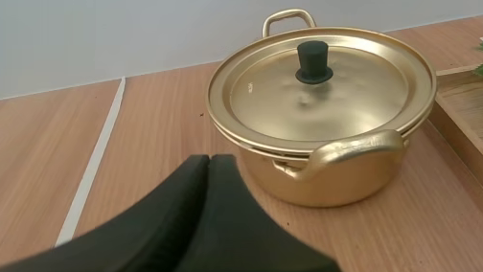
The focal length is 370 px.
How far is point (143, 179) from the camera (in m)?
0.333
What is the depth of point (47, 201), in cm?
32.4
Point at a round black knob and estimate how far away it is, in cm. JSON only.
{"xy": [312, 72], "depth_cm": 27.9}
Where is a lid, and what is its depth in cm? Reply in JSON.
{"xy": [300, 90], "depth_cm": 27.7}
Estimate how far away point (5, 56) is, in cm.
47.1
